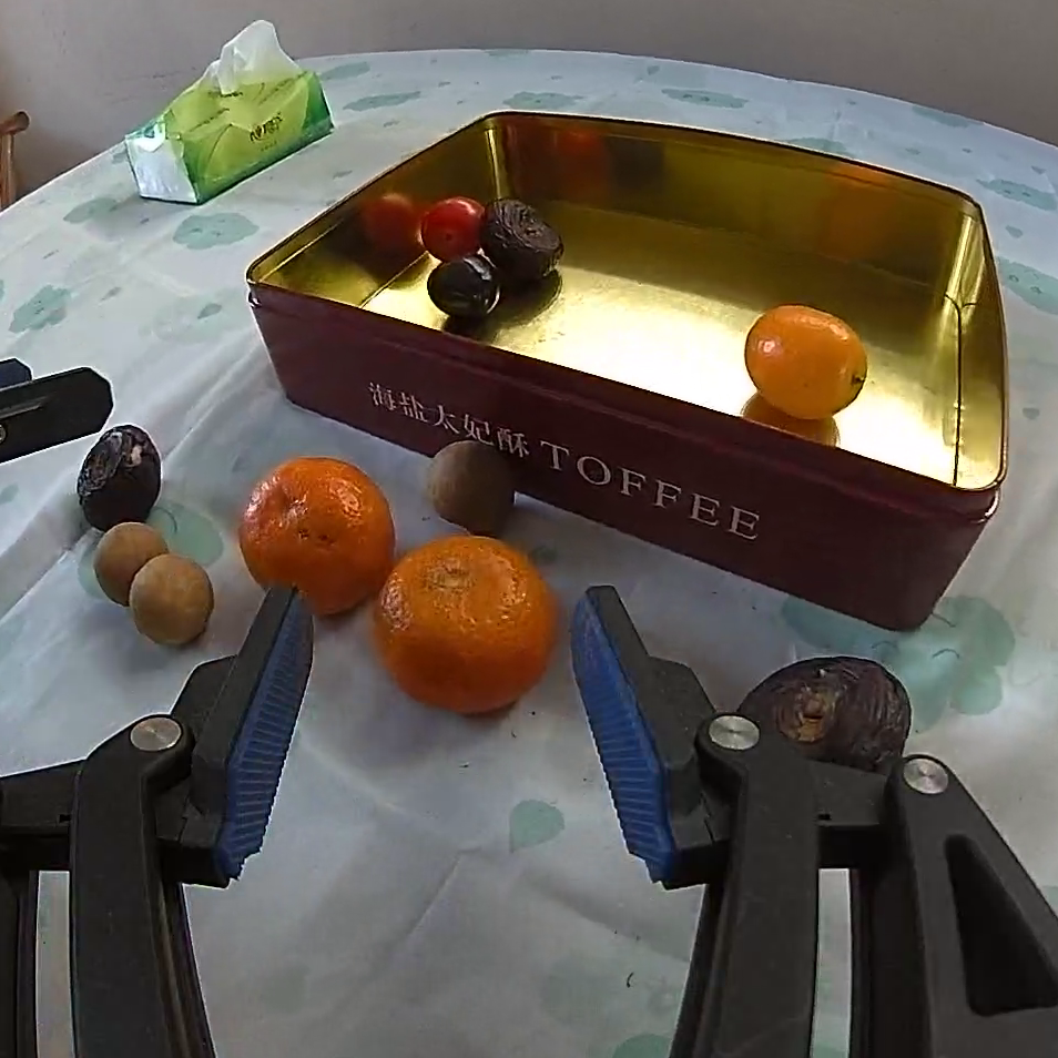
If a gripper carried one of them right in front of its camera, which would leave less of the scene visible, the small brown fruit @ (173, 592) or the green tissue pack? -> The green tissue pack.
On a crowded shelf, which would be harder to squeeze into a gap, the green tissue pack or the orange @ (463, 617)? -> The green tissue pack.
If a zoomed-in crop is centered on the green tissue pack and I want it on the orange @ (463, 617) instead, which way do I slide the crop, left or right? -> Right.
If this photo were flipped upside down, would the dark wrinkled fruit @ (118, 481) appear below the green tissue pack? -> No.
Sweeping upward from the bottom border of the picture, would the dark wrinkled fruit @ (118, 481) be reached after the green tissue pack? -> No.
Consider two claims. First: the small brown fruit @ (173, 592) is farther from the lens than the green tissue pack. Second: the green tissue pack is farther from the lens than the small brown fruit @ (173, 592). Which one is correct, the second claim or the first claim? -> The second claim.
